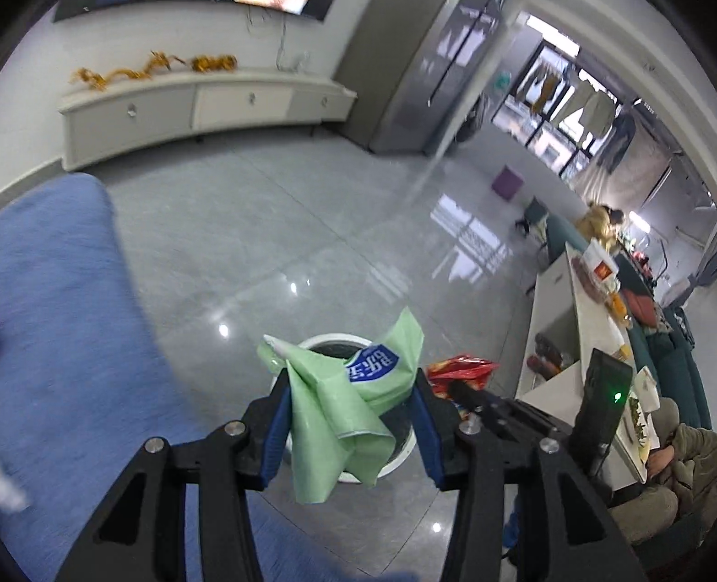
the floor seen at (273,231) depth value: 38.5 inches
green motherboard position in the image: not in view
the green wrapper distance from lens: 4.3 inches
